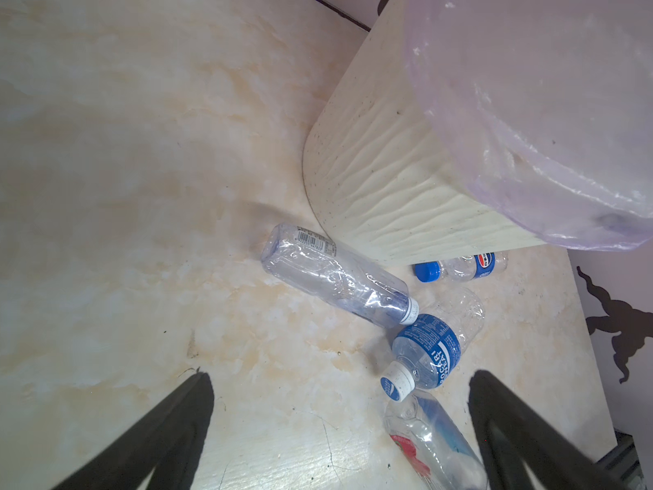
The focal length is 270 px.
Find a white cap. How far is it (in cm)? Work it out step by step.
Pixel: (397, 381)
Opposite edges: (385, 392), (408, 369)
Size in the image = √((408 - 385)² + (392 - 369)²) = 33 px
Actual size ≈ 3.3 cm
Distance = focal length × actual size / size in the image = 270 × 3.3 / 33 = 27.0 cm
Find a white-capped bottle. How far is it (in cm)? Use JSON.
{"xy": [302, 257], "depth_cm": 24.7}
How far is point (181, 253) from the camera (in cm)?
24.1
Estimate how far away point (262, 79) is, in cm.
33.1
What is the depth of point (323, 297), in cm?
26.9
